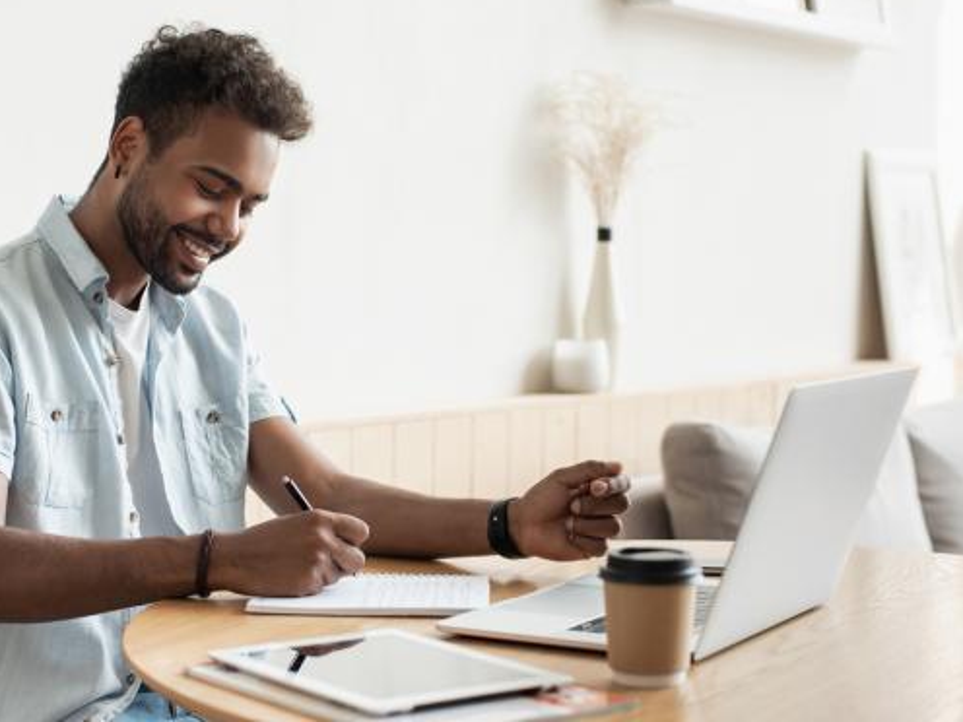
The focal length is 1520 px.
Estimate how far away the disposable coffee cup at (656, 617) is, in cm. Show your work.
Edges: (650, 547), (650, 686)
Real size ≈ 11.2 cm
Size in pixels = 686 - 547 = 139 px
Depth = focal length · real size / size in pixels = 1520 · 11.2 / 139 = 122.5 cm
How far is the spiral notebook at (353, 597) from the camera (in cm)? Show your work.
Edges: (249, 599), (490, 602)
Real size ≈ 24.3 cm
Size in pixels = √((490 - 249)² + (602 - 599)²) = 241 px
Depth = focal length · real size / size in pixels = 1520 · 24.3 / 241 = 153.3 cm
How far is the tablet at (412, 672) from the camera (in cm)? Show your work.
Edges: (212, 656), (566, 681)
Real size ≈ 28.4 cm
Size in pixels = √((566 - 212)² + (681 - 656)²) = 355 px
Depth = focal length · real size / size in pixels = 1520 · 28.4 / 355 = 121.6 cm
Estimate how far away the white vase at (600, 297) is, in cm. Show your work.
Edges: (608, 226), (608, 386)
Real size ≈ 34.7 cm
Size in pixels = 386 - 226 = 160 px
Depth = focal length · real size / size in pixels = 1520 · 34.7 / 160 = 329.7 cm
